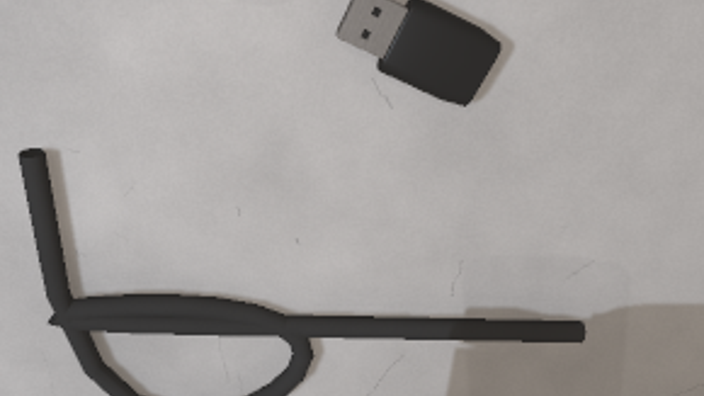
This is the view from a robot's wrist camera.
Looking at this photo, is the plug located at (421, 44) or the point at (496, 258) farther from where the picture was taken? The point at (496, 258)
Looking at this photo, is the point at (663, 283) or the point at (78, 166) farther from where the picture was taken? The point at (663, 283)
I'd like the distance from the camera to the point at (367, 173). 18.6 cm
Are the camera and the point at (348, 69) separated by more than 11 cm? Return a boolean. True
